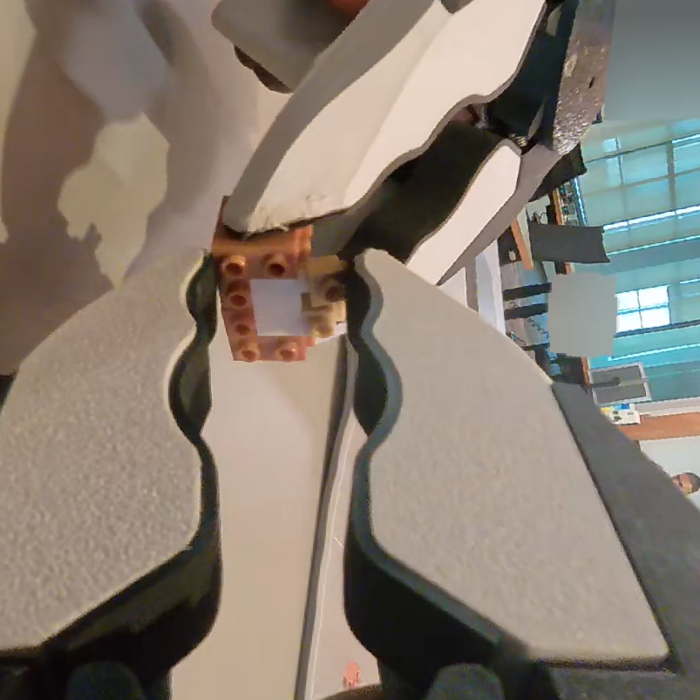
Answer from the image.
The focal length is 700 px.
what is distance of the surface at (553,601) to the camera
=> 71 mm
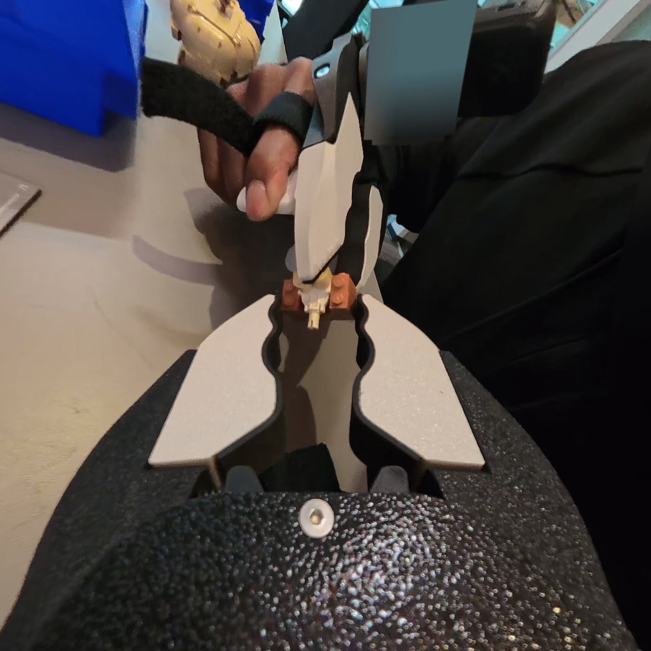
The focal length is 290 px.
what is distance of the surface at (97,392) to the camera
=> 129 mm
